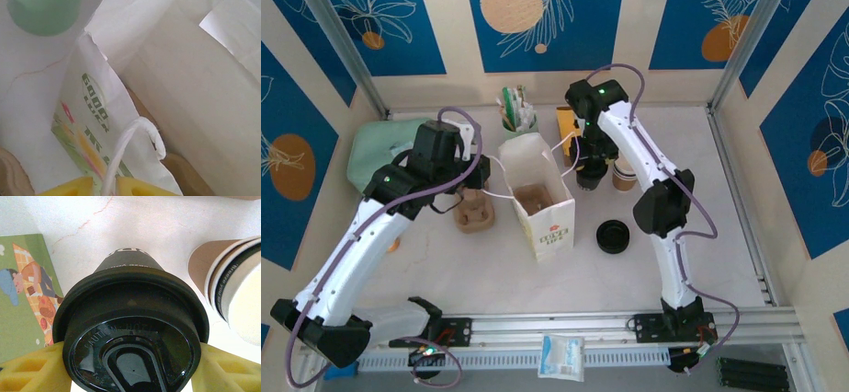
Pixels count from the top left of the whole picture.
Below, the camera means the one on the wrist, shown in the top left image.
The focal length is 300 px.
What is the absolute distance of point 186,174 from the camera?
390 mm

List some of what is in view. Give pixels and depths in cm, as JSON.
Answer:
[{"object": "paper bag", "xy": [222, 95], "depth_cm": 28.1}]

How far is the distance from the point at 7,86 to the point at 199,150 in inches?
9.94

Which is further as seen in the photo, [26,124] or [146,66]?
[26,124]

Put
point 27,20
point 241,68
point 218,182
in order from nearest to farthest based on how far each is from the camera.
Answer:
1. point 241,68
2. point 218,182
3. point 27,20

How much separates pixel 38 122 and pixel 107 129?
0.225 meters

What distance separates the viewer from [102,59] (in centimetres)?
15.4

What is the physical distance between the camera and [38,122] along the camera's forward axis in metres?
0.385

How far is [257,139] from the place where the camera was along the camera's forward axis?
0.284 meters

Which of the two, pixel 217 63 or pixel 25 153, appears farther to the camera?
pixel 25 153

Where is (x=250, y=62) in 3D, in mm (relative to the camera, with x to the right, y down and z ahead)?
(89, -27, 235)

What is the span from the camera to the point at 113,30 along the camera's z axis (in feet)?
0.699

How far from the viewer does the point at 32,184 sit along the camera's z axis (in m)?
0.362

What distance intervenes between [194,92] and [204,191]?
146mm

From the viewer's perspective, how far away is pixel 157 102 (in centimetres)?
36.4

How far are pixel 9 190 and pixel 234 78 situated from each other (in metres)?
0.231

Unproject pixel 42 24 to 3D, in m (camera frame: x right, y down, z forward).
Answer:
(-0.119, -0.099, 0.394)

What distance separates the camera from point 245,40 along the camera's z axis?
22.3 centimetres
